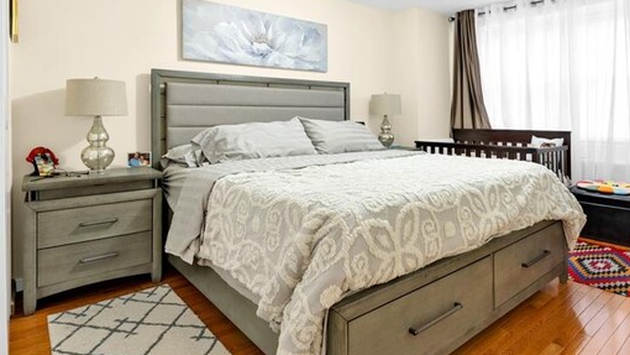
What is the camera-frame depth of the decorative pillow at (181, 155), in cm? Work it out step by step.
Edges: (161, 158), (203, 154)
True size across the view ≈ 29.7 cm
Size in the image = √((203 − 161)² + (158 − 154)²) = 42 px
Focal length ≈ 390 px
Distance from the camera = focal length × true size ÷ size in the image = 390 × 29.7 ÷ 42 = 275.8 cm
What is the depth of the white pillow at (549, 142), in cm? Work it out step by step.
Edges: (531, 141), (563, 144)
True size across the view ≈ 34.1 cm
Size in the image = √((563 − 531)² + (144 − 141)²) = 32 px
Distance from the camera = focal length × true size ÷ size in the image = 390 × 34.1 ÷ 32 = 415.6 cm
